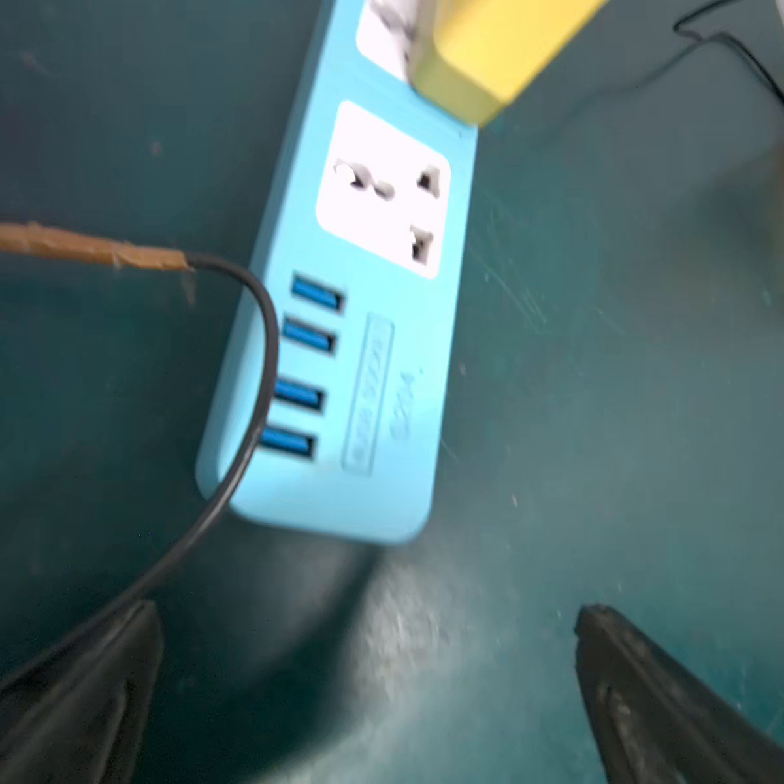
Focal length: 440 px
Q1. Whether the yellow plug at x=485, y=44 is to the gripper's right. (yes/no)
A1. yes

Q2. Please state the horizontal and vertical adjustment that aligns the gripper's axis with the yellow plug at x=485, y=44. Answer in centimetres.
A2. right: 2.8 centimetres / up: 10.9 centimetres

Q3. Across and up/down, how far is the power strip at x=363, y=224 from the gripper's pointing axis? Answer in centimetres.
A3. left: 0.1 centimetres / up: 7.3 centimetres

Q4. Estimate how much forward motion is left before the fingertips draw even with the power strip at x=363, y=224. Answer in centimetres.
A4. 4.7 centimetres

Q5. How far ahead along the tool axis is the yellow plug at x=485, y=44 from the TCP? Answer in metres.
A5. 0.067 metres

